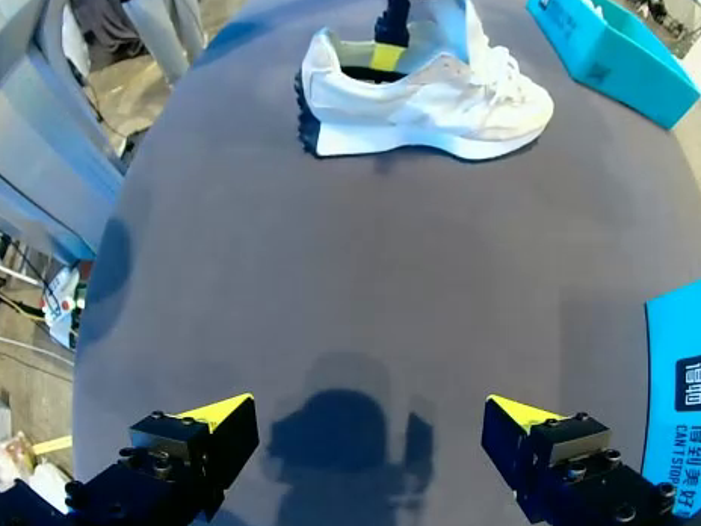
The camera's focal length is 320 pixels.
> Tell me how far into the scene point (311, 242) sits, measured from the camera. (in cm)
That's 28.1 cm.
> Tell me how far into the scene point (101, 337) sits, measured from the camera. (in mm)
I'd say 248 mm.
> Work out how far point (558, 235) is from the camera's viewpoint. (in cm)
It's roughly 28.3 cm from the lens.
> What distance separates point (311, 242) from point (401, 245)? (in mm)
Roughly 79 mm in a straight line.
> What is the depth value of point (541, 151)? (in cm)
32.4 cm or so.
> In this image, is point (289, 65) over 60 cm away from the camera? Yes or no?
no
